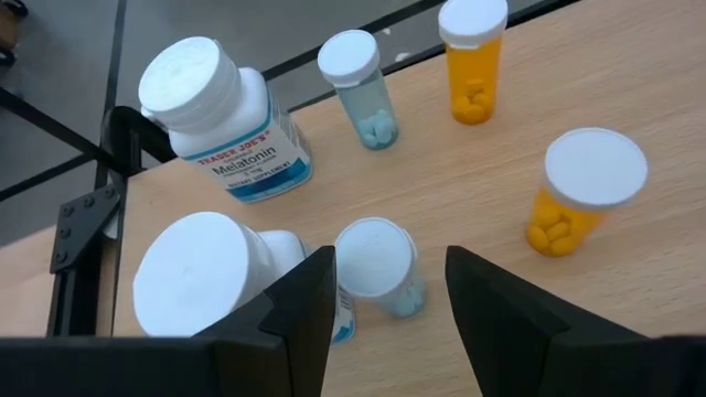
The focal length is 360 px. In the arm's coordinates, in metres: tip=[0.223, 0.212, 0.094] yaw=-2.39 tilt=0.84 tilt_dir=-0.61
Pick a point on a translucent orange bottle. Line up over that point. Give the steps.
Translucent orange bottle: pixel (471, 18)
Spot straight below the gripper: (389, 264)
Error right in the image ~ 0.038 m
Error up in the image ~ 0.095 m
Image right, in the arm's axes = (cos(yaw), sin(yaw)) = (cos(-2.39), sin(-2.39)) = (-0.731, -0.683)
Image up, in the arm's axes = (-sin(yaw), cos(yaw)) = (0.683, -0.731)
Move = error right * image right + error up * image up = 0.038 * (-0.731, -0.683) + 0.095 * (0.683, -0.731) = (0.037, -0.095) m
Target = tip + move = (0.223, 0.212) + (0.037, -0.095) = (0.260, 0.117) m
Length of the move = sqrt(0.037**2 + (-0.095)**2) = 0.102 m
Lined up to begin with (within 0.02 m)? 0.102 >= 0.02, so no
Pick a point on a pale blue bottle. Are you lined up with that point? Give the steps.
Pale blue bottle: pixel (349, 54)
Spot straight below the gripper: (389, 264)
Error right in the image ~ -0.012 m
Error up in the image ~ 0.091 m
Image right, in the arm's axes = (cos(yaw), sin(yaw)) = (cos(-2.39), sin(-2.39)) = (-0.731, -0.683)
Image up, in the arm's axes = (-sin(yaw), cos(yaw)) = (0.683, -0.731)
Move = error right * image right + error up * image up = -0.012 * (-0.731, -0.683) + 0.091 * (0.683, -0.731) = (0.071, -0.058) m
Target = tip + move = (0.223, 0.212) + (0.071, -0.058) = (0.294, 0.154) m
Length of the move = sqrt(0.071**2 + (-0.058)**2) = 0.092 m
Lined up (within 0.02 m)? 0.092 >= 0.02, so no
